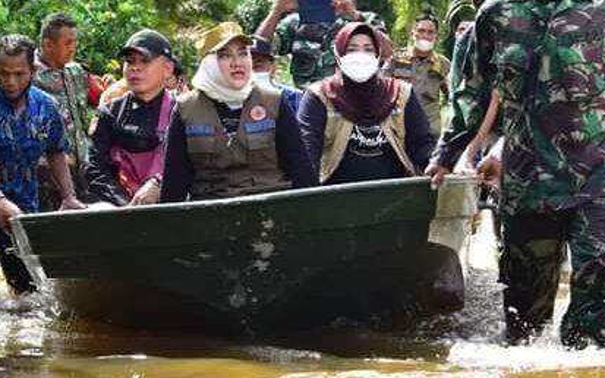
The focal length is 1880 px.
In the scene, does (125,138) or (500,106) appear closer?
(500,106)

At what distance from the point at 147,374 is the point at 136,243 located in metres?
0.84

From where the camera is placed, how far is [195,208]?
7836 millimetres

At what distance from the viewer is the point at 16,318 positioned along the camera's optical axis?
954cm

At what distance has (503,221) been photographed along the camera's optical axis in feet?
24.7

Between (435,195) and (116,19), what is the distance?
6.56 meters

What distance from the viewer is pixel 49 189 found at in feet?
37.0

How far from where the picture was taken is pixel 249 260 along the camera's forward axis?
8048 mm

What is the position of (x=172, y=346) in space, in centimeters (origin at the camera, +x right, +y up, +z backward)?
(-58, -70, -836)

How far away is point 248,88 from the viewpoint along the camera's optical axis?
849 cm

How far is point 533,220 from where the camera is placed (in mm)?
7394

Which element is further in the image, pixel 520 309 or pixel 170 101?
pixel 170 101

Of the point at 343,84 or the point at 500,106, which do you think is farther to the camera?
the point at 343,84

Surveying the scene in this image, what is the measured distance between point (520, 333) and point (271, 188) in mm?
1433

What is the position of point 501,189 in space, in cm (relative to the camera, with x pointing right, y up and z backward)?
(78, 0, -742)

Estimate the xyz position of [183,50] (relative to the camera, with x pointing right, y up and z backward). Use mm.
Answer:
(-1098, 1282, -17395)

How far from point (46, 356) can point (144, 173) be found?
72.1 inches

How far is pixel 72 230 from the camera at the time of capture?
8.11 meters

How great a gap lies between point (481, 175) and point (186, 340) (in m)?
1.60

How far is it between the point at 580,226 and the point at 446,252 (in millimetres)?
1357

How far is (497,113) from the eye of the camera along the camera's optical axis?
780 cm
